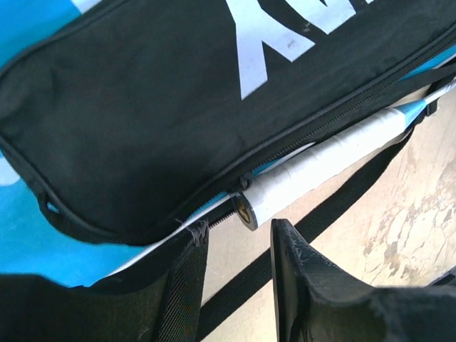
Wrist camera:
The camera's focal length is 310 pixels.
[request] How far does the camera sit from the racket handle seen at (286,183)?
[reply] 19.2 centimeters
[request] how far between the black cover seen at (132,119) and the racket handle seen at (286,183)
[reply] 9.5 centimeters
[request] For a 1 centimeter opening, is the racket handle seen at (286,183) narrow enough? (Y/N)
[reply] N
[request] Where along the depth axis is the black cover seen at (132,119), counting from the camera?
[reply] 14.4 centimeters
